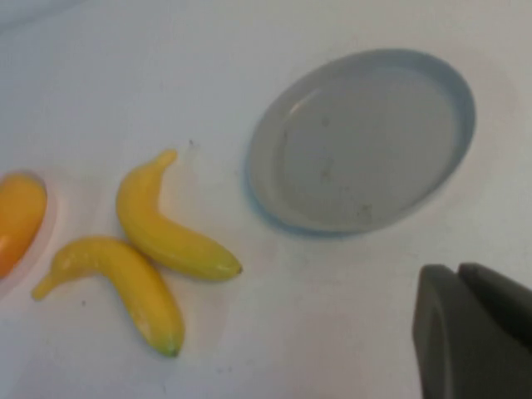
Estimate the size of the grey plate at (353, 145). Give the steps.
True size ≈ 19.9 cm
Edge pixels: (272, 214), (449, 66)
Size in the image = √((449 − 272)² + (214 − 66)²) = 231 px
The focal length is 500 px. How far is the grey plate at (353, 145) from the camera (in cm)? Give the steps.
Distance = focal length × true size ÷ size in the image = 500 × 19.9 ÷ 231 = 43.1 cm
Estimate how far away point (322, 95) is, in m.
0.50
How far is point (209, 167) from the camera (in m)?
0.52
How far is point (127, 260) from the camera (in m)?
0.45
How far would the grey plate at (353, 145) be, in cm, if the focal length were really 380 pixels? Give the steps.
Distance = focal length × true size ÷ size in the image = 380 × 19.9 ÷ 231 = 32.7 cm
